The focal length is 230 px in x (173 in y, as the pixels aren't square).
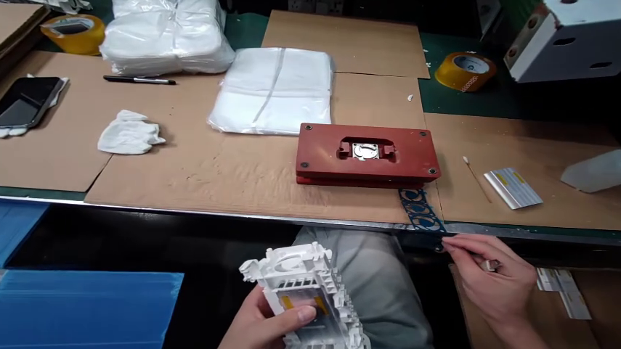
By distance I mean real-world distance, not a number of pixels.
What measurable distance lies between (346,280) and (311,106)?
1.380 ft

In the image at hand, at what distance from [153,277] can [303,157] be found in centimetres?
33.0

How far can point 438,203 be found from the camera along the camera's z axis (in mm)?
371

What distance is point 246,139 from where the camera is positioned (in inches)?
16.85

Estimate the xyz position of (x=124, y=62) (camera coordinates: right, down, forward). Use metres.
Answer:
(-0.347, -0.276, 0.465)

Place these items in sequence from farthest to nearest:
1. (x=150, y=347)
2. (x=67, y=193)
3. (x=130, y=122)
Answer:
1. (x=130, y=122)
2. (x=67, y=193)
3. (x=150, y=347)

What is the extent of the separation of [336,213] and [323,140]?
0.15 metres

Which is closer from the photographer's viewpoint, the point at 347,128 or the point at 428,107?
the point at 347,128

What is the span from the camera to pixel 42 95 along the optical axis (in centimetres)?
45.0

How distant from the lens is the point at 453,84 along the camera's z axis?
1.743ft

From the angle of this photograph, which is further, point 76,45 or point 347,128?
point 76,45

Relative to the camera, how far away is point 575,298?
622 millimetres

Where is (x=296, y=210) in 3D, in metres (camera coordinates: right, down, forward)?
(-0.020, 0.076, 0.357)

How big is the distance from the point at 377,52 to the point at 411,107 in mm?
227

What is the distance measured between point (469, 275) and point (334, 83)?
20.25 inches

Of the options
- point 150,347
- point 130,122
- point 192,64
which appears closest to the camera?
point 150,347

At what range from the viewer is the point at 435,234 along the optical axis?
0.967ft

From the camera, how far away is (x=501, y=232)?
35.2 centimetres

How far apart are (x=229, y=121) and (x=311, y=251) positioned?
13.15 inches

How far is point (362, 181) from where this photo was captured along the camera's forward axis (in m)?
0.35

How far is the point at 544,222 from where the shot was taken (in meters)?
0.37

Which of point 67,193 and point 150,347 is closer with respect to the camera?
point 150,347

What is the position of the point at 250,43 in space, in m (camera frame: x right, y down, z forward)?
(-0.141, -0.409, 0.582)
